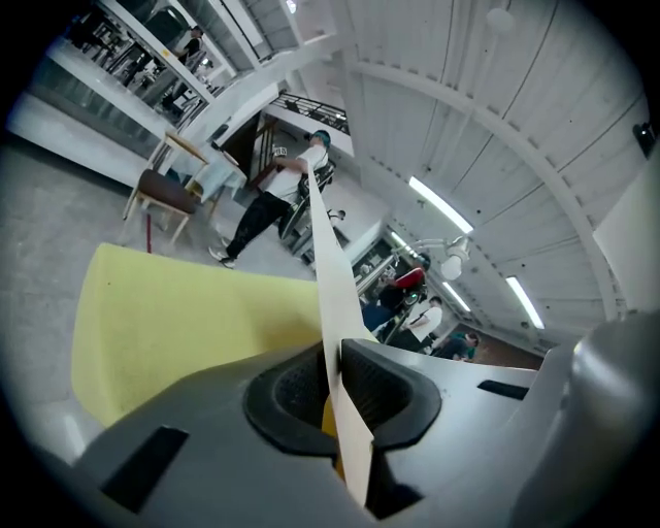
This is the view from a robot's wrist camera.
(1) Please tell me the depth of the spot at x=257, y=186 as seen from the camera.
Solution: ~3.8 meters.
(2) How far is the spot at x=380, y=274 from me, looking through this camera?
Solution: ~0.5 meters.
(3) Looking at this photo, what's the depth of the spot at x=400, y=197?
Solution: ~3.4 meters.
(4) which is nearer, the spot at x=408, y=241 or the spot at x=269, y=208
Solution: The spot at x=269, y=208.
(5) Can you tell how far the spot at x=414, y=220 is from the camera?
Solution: ~3.7 meters.
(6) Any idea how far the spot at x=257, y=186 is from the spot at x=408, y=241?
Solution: ~4.8 meters.
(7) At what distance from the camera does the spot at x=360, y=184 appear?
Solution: ~4.2 meters.
